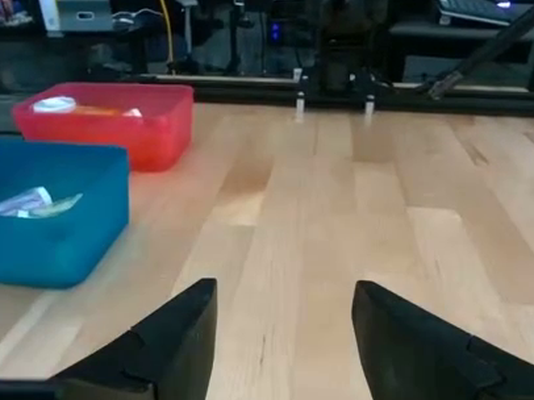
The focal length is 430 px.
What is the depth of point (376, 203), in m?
0.424
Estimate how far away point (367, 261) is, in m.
0.344
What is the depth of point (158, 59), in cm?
253.1
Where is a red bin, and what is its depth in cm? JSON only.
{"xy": [94, 123], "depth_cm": 46.1}
